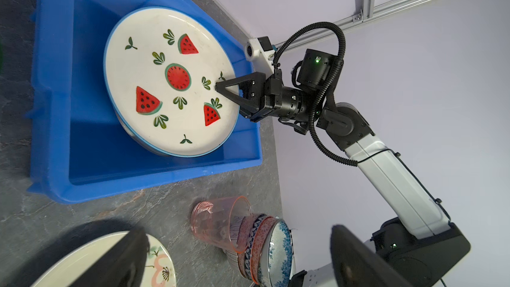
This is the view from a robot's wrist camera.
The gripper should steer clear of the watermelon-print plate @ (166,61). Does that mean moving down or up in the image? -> Down.
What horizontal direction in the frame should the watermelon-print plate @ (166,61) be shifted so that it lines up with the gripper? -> Right.
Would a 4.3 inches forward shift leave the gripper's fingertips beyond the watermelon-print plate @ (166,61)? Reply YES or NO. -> NO.
